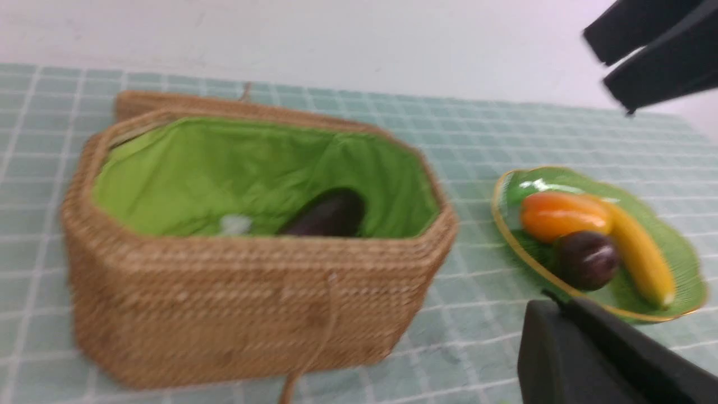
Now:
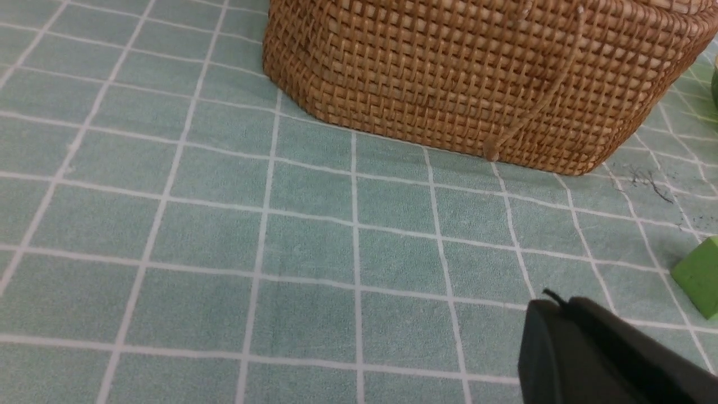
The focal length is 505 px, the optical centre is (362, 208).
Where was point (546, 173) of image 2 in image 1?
[352, 369]
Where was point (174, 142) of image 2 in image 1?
out of view
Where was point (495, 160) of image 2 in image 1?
[304, 374]
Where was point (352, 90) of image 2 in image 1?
[156, 365]
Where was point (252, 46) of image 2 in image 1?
[63, 316]
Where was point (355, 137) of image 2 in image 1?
[169, 399]
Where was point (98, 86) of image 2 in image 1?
out of view
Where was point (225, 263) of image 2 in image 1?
out of view
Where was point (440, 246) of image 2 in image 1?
out of view
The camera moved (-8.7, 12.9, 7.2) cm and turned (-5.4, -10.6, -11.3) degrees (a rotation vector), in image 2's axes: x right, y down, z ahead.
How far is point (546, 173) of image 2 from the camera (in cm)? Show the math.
Match in image 1: (352, 369)
Lens distortion: small
Corrected for the turn = (352, 369) rotated by (5.4, 10.6, 11.3) degrees = (418, 323)
Disparity in y = 323 - 173 = 150 px
Pixels from centre = 323 - 208 = 115 px
Depth = (focal length × move down - pixels from centre × move ahead) / disparity = (505 × 12.9 - 115 × 7.2) / 150 = (6514.5 - 828) / 150 = 5686.5 / 150 = 37.9 cm
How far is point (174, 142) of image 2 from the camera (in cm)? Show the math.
Match in image 1: out of view, so can't triangulate
Depth ≈ 29.1 cm
